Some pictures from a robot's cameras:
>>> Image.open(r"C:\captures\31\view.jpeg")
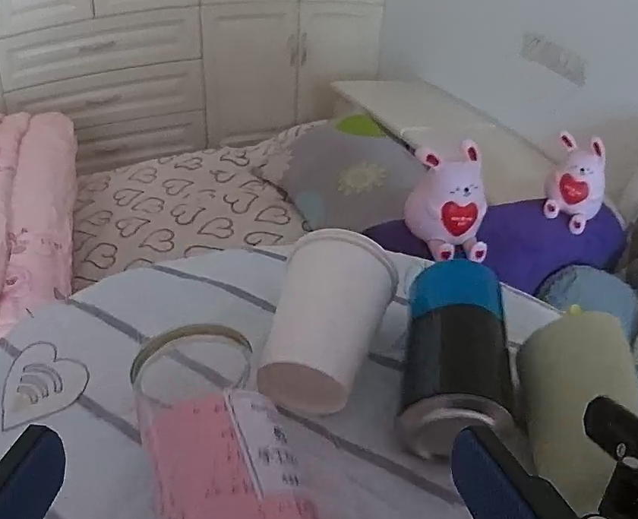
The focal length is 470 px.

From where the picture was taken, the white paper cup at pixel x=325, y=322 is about twenty-five centimetres away.
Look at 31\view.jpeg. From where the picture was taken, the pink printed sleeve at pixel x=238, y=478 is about sixteen centimetres away.
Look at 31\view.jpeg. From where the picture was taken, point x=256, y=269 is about thirty-six centimetres away.
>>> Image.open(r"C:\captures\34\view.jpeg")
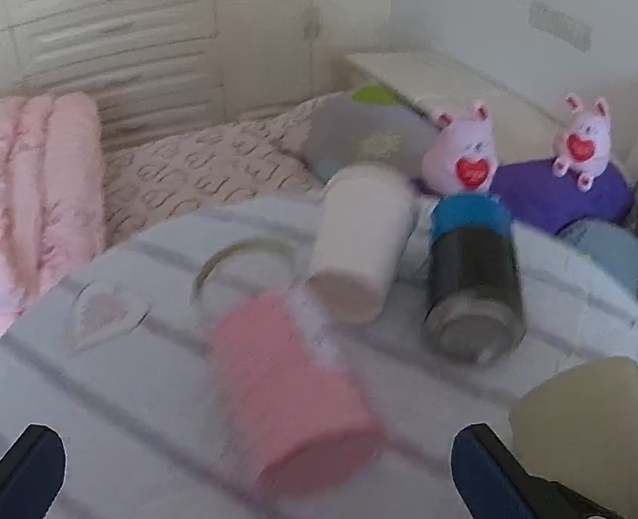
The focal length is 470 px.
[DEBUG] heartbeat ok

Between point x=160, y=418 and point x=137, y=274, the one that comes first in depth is point x=160, y=418.
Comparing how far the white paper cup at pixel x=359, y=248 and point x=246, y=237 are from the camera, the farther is point x=246, y=237.
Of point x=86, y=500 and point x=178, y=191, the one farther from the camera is point x=178, y=191.
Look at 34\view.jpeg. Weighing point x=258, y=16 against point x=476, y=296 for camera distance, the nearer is point x=476, y=296.
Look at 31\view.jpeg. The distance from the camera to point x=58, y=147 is one hundred five centimetres.
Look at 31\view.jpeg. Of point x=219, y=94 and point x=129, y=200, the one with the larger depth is point x=219, y=94.
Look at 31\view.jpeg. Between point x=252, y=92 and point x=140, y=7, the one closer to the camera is point x=140, y=7.
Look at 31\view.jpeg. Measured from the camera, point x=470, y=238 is sixty-three centimetres away.
